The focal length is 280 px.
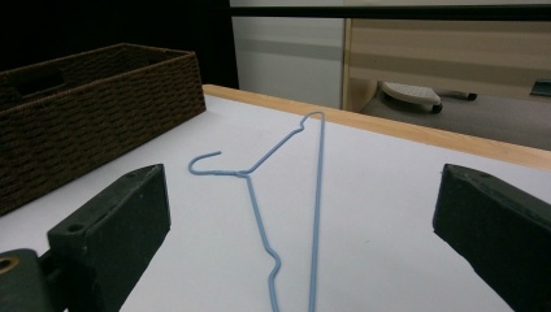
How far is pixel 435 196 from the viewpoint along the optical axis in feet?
1.092

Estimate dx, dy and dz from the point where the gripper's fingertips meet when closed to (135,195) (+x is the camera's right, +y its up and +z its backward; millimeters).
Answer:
(-46, -4, 37)

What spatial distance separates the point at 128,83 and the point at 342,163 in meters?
0.353

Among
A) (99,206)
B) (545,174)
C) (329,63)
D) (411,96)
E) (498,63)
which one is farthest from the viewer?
(411,96)

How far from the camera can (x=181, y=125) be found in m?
0.545

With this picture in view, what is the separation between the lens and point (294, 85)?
1710 mm

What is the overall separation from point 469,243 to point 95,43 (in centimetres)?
135.1

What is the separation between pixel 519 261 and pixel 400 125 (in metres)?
0.486

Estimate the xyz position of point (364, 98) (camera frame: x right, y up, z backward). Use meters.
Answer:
(0.588, 0.378, -1.855)

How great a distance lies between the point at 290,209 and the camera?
1.098ft

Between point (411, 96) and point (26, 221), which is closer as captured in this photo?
point (26, 221)

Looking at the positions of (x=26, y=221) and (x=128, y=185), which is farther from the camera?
(x=26, y=221)

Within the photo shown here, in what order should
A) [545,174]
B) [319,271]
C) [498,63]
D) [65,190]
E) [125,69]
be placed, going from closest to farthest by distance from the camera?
[319,271]
[545,174]
[65,190]
[125,69]
[498,63]

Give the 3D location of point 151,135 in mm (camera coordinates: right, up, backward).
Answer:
(-219, 35, -499)

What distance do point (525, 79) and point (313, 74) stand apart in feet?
3.056

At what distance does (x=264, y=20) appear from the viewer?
5.219 ft

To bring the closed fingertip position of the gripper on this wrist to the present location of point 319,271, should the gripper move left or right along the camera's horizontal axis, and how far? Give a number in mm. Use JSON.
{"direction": "right", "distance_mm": 33}

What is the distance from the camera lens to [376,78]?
57.60 inches

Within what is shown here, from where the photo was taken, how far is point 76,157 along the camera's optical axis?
40.9 centimetres

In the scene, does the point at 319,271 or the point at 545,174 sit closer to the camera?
the point at 319,271

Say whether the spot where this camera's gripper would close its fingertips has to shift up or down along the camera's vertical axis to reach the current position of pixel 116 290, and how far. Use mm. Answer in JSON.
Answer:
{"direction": "down", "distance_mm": 26}

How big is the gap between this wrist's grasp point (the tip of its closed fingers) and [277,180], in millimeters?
272

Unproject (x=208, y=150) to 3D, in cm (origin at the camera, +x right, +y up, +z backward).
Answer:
(-10.8, 0.9, -46.2)

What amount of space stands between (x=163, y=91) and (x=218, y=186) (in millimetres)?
230

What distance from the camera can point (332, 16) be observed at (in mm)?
1099

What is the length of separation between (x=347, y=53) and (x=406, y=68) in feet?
0.975

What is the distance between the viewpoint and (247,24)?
5.449 feet
